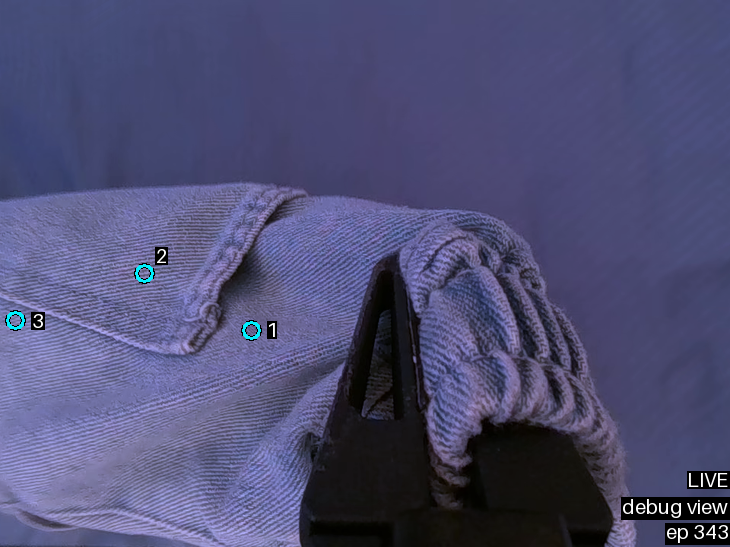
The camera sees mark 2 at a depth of 0.190m.
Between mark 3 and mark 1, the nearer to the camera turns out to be mark 1.
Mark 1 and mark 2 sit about 0.049m from each other.
